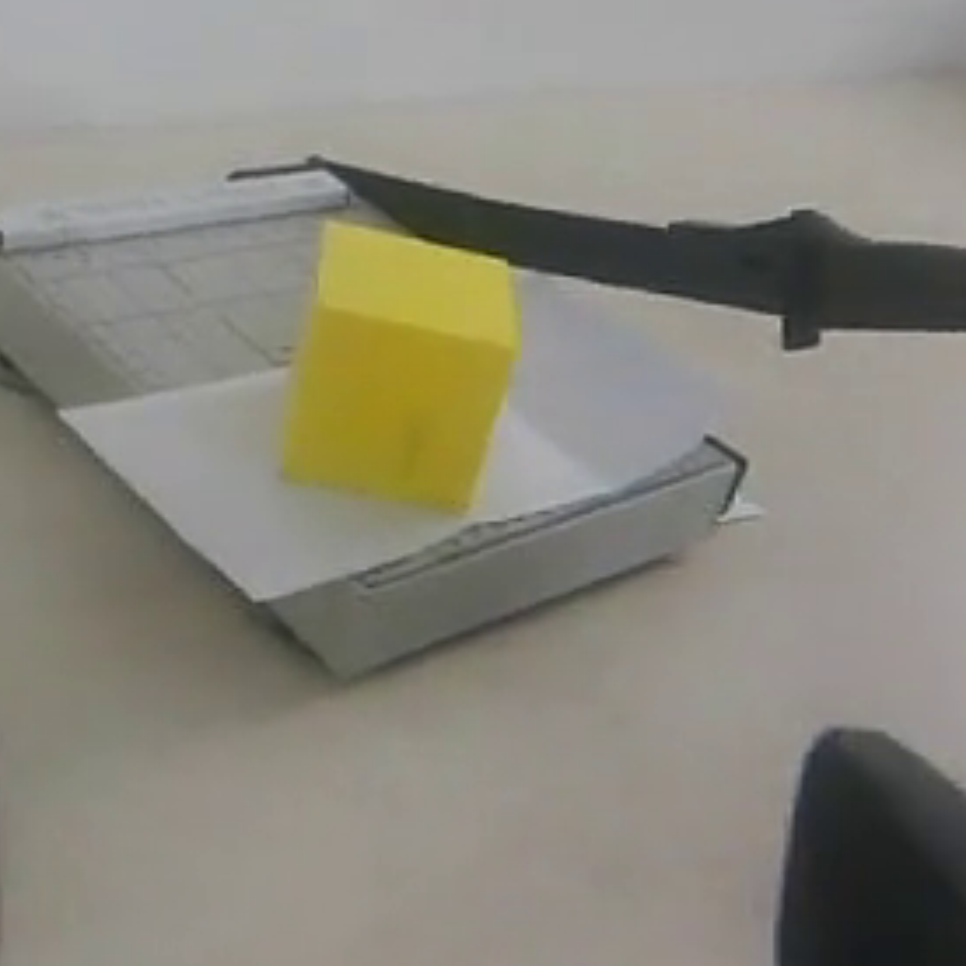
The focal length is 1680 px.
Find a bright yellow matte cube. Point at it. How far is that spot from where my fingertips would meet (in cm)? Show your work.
Where the fingertips would meet: at (394, 846), depth ~ 12.1 cm
Bright yellow matte cube: at (404, 362), depth ~ 49.1 cm
Ahead = object depth - fingertip depth = 49.1 - 12.1 = 37.0 cm
Right of the fingertips ~ 0.2 cm
Down from the fingertips ~ -5.5 cm
Distance = sqrt(ahead**2 + right**2 + down**2) = sqrt(37.0**2 + 0.2**2 + (-5.5)**2) = 37.4 cm
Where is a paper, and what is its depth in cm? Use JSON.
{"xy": [607, 414], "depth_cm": 58.7}
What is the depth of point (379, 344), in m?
0.488
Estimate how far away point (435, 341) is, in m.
0.487
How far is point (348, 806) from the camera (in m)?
0.456
